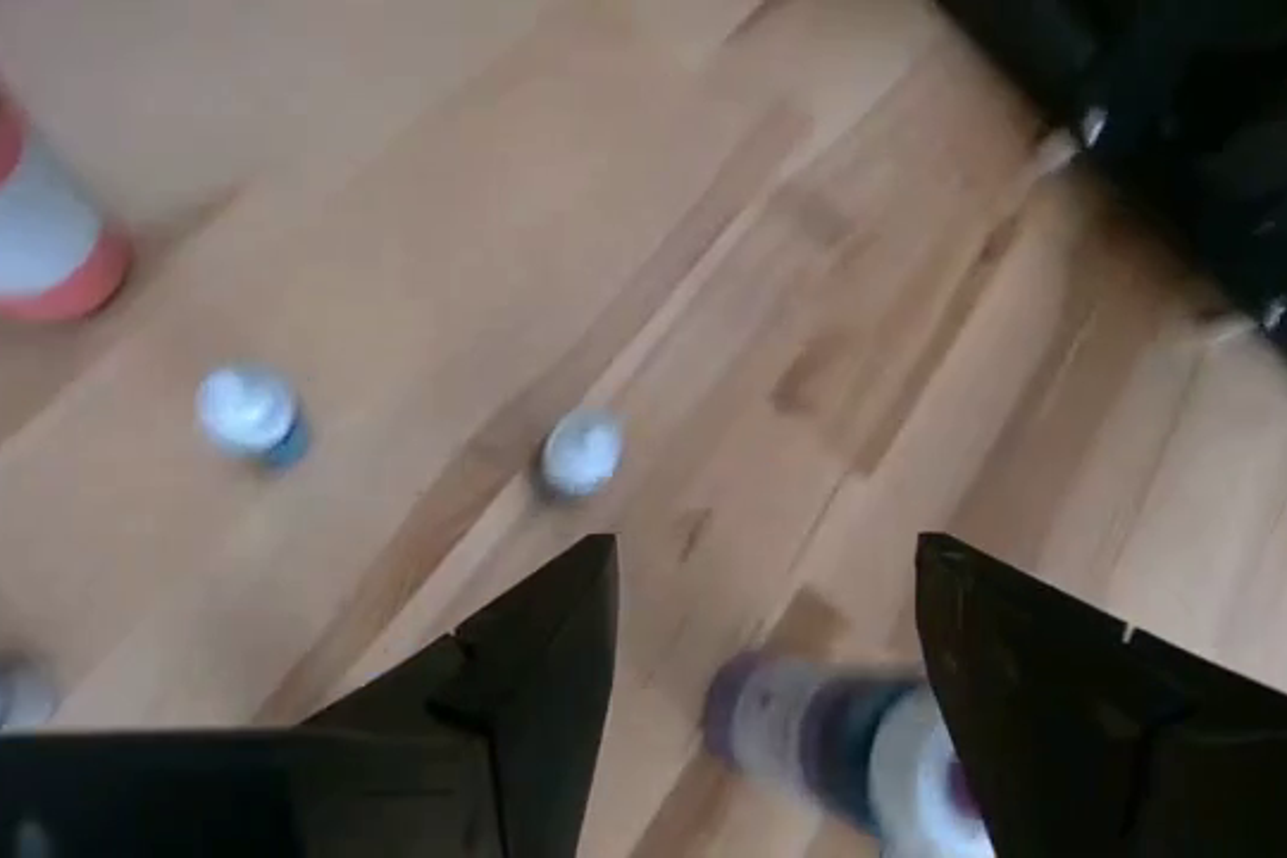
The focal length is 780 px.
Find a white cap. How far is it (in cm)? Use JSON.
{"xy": [246, 401], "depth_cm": 15.4}
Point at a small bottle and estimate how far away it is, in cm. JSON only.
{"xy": [25, 246], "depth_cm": 15.0}
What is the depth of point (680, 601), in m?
0.223
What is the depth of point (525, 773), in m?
0.067
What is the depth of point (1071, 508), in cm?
28.0
